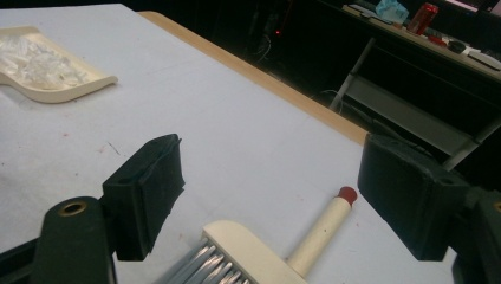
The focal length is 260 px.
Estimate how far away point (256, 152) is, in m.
0.346
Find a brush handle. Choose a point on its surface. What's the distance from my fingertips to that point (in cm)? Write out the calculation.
Where the fingertips would meet: at (270, 156), depth ≈ 11.2 cm
Brush handle: at (306, 253), depth ≈ 23.3 cm
Ahead = object depth - fingertip depth = 23.3 - 11.2 = 12.1 cm
Right of the fingertips ≈ 4.3 cm
Down from the fingertips ≈ 9.5 cm
Distance = √(ahead² + right² + down²) = √(12.1² + 4.3² + 9.5²) = 16.0 cm
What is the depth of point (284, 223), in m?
0.274
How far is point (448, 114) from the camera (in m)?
1.379
